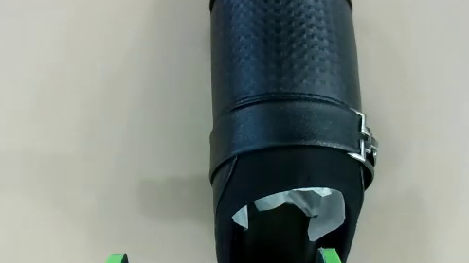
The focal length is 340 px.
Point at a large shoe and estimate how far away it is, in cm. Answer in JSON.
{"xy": [295, 149], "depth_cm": 13.8}
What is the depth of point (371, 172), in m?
0.155
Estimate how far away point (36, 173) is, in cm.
24.3
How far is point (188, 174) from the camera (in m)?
0.237
